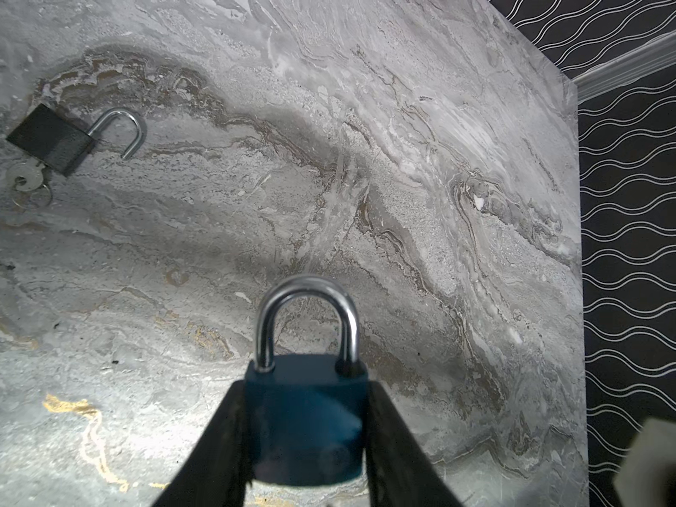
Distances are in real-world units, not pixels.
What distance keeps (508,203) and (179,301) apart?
443mm

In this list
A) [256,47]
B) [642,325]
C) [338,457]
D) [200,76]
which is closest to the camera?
[338,457]

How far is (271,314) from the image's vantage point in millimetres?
83

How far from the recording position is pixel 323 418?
81mm

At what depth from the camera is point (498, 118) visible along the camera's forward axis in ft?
1.44

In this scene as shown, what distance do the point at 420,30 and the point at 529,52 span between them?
10.88 inches

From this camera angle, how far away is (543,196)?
49.3cm

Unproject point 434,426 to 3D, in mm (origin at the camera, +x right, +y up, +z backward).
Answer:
(102, -173, -330)

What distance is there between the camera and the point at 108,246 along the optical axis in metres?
0.17

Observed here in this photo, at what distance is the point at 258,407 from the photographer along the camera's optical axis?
8.0 cm

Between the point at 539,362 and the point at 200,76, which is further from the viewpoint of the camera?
the point at 539,362

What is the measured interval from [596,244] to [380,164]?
0.52m

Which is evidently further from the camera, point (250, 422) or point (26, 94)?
point (26, 94)

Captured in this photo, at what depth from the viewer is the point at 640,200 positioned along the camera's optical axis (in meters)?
0.54

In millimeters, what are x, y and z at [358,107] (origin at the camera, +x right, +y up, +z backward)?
(21, 145, -296)

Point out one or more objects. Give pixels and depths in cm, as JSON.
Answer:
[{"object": "marble worktop", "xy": [393, 175], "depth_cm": 31.7}, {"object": "blue padlock", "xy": [305, 434], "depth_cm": 8.0}]

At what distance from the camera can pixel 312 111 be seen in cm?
26.5

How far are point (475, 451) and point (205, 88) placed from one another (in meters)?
0.45
